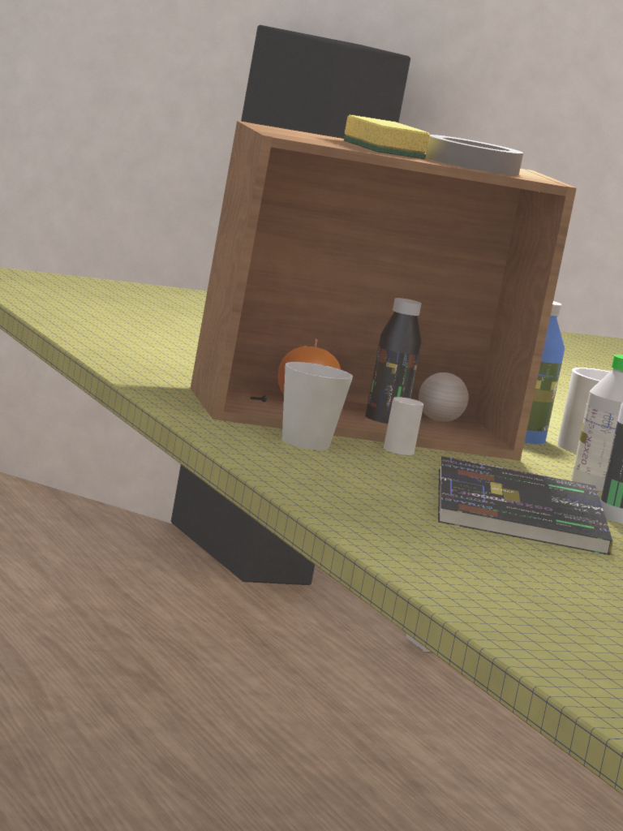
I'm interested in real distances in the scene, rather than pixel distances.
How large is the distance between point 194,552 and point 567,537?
3.20 m

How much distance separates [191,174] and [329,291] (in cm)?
287.0

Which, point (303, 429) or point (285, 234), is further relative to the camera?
point (285, 234)

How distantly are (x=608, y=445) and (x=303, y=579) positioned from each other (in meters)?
2.80

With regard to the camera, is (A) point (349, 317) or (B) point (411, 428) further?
(A) point (349, 317)

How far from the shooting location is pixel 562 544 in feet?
6.75

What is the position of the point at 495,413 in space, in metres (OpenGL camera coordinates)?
(0.209, 0.002, -2.492)

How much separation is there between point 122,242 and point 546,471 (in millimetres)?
3145

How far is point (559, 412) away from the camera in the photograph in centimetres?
276.9

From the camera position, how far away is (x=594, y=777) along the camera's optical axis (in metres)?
4.15

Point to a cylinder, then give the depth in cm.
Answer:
(403, 426), 232.6 cm

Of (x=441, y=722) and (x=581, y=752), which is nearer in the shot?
(x=581, y=752)

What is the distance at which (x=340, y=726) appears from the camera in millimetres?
4168

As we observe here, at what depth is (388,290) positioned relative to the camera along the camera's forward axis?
2503mm

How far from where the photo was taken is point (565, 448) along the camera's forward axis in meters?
2.53

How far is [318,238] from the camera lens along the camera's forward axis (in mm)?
2472

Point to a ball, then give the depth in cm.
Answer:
(444, 397), 247.1 cm

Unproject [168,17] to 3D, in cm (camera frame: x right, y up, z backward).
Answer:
(-34.5, 96.0, -529.2)

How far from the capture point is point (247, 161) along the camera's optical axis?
234.0 centimetres
